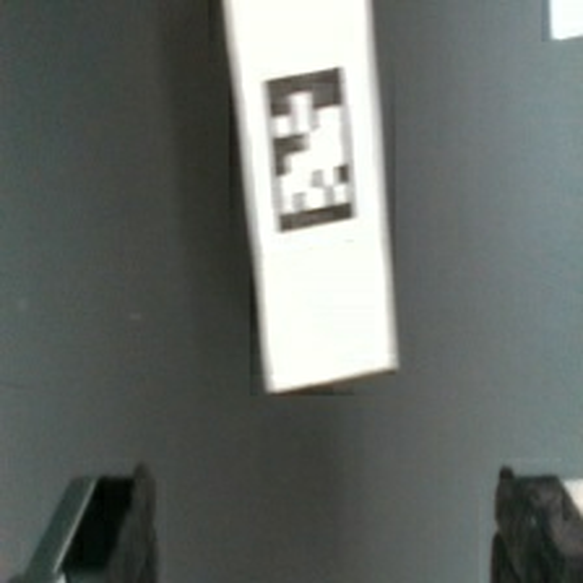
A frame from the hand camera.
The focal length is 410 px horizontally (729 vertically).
the spot at x=266, y=295 depth from viewpoint	10 cm.
the spot at x=126, y=454 camera range	13 cm.
closest between the spot at x=566, y=329 and the spot at x=363, y=71	The spot at x=363, y=71.
camera range to the spot at x=303, y=204	10 cm.
depth to the spot at x=433, y=66	13 cm.
